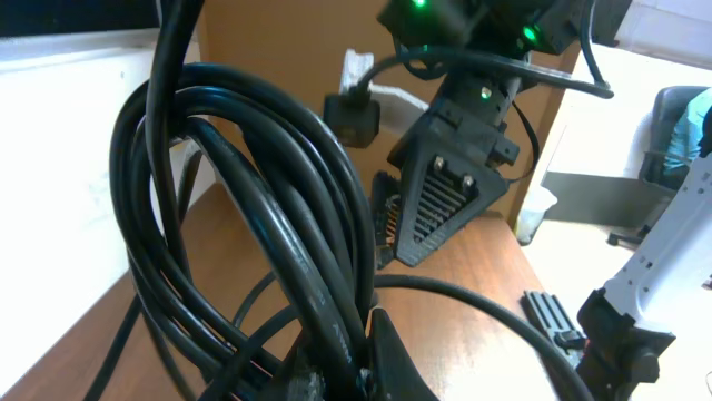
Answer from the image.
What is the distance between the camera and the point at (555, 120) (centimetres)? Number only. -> 85
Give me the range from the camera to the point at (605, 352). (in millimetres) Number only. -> 437
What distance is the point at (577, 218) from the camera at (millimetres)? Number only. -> 2751
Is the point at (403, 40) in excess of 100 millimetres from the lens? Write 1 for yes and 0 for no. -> 1
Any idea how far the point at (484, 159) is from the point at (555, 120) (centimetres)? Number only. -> 76
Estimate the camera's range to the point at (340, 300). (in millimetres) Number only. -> 83
